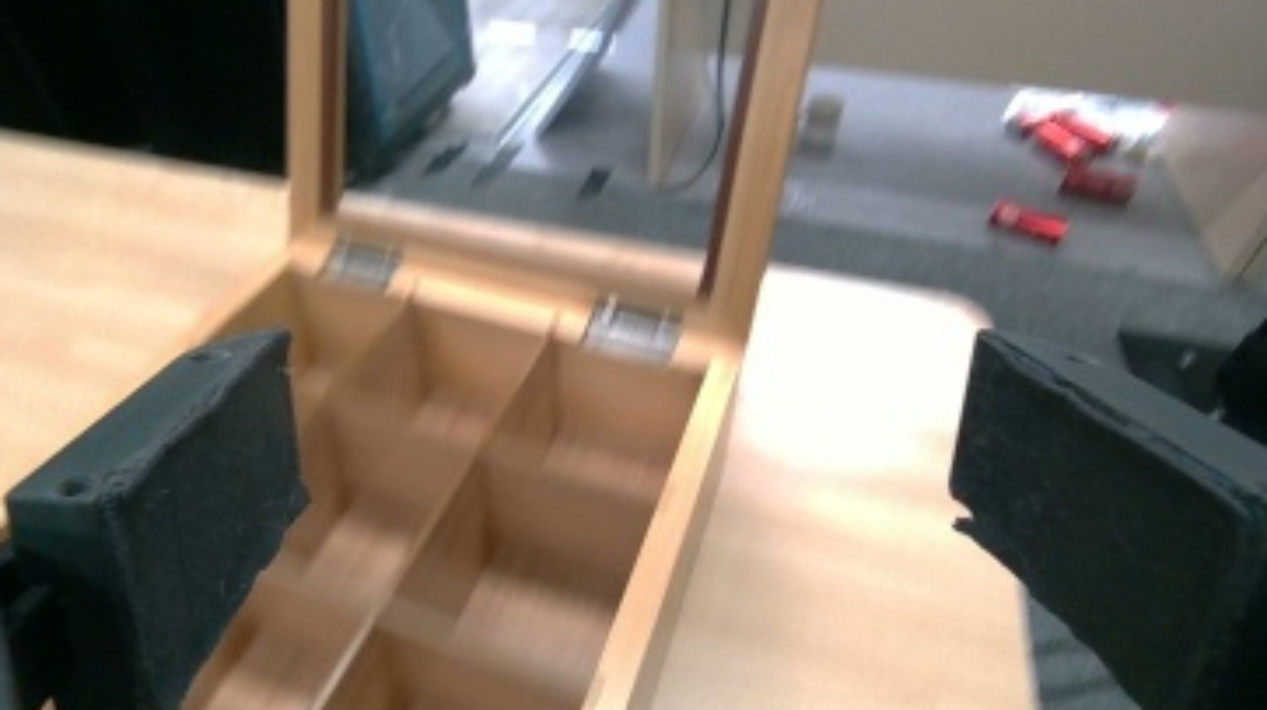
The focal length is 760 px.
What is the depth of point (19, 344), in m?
0.44
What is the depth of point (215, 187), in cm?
57.1
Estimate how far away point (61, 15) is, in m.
1.36
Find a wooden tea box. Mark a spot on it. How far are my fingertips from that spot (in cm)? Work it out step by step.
Where the fingertips would meet: at (622, 358), depth ~ 11.2 cm
Wooden tea box: at (530, 480), depth ~ 29.5 cm
Forward = object depth - fingertip depth = 29.5 - 11.2 = 18.3 cm
Right of the fingertips ~ -2.1 cm
Down from the fingertips ~ 5.8 cm
Distance = sqrt(forward**2 + right**2 + down**2) = sqrt(18.3**2 + (-2.1)**2 + 5.8**2) = 19.3 cm
